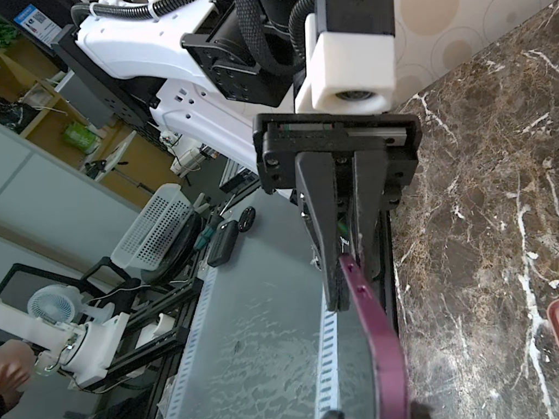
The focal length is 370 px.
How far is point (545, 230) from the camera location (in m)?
0.345

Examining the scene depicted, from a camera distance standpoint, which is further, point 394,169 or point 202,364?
point 202,364

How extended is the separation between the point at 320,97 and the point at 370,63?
0.026 m

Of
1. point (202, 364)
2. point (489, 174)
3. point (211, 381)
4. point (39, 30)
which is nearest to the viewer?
point (489, 174)

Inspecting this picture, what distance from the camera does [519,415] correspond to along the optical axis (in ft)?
0.932

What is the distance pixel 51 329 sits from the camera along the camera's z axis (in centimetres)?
96.7

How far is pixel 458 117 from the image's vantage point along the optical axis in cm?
54.1

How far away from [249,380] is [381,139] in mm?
497

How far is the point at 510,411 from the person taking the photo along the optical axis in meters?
0.292

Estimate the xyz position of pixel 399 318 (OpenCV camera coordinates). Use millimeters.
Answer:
(153, 130, 440)

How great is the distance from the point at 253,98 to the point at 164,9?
0.395 feet

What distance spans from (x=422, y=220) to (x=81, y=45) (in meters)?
0.426

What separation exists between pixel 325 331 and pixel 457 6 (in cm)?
56.4

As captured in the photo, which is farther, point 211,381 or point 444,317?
point 211,381

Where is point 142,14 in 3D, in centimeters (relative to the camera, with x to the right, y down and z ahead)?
(-11.6, -16.5, 37.8)

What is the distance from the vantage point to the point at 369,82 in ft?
0.458

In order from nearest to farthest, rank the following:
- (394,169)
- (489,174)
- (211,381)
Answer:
(394,169)
(489,174)
(211,381)

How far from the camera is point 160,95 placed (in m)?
0.439

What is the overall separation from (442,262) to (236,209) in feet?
2.003

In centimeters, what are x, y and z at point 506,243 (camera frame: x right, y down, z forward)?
(26.1, 3.6, 37.3)

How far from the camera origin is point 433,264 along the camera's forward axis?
440 millimetres

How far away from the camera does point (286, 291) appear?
64.2 cm

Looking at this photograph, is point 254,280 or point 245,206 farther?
point 245,206
